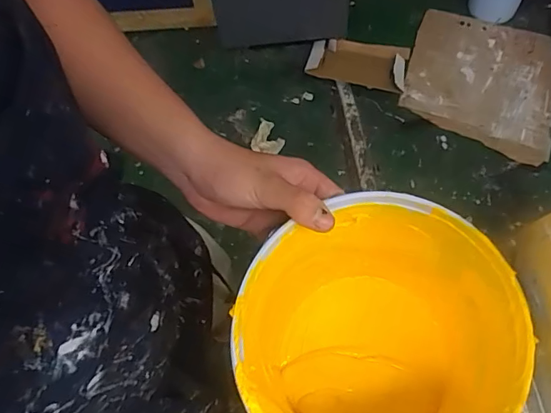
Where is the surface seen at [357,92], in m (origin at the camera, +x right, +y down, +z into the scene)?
(0.334, -0.452, 1.821)

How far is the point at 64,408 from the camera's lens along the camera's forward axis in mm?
320

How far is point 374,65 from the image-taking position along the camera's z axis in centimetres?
186.9

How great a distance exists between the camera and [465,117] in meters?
1.773

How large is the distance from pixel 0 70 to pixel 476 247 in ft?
1.013

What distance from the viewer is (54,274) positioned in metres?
0.282

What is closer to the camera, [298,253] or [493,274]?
[493,274]

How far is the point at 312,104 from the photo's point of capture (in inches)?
71.92

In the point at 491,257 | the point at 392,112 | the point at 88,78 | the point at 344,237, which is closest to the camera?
the point at 491,257

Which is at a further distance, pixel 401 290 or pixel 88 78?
pixel 401 290

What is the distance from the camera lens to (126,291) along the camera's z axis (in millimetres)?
360

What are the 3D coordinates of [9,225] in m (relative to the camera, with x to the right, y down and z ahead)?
(-0.138, 0.011, 0.255)

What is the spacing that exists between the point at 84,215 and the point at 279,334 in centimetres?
20.4

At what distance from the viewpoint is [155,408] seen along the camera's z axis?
0.500m

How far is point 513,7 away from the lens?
1.950 m

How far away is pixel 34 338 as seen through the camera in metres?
0.278

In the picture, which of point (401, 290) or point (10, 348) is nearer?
point (10, 348)

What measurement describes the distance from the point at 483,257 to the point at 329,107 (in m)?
1.535

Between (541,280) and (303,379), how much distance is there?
24.7cm

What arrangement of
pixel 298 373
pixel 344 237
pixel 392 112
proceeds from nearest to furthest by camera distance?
pixel 344 237
pixel 298 373
pixel 392 112

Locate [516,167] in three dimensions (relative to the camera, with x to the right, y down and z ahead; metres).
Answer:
(0.918, -0.149, 1.650)

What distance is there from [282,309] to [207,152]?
6.20 inches

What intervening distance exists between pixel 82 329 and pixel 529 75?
207.9 centimetres
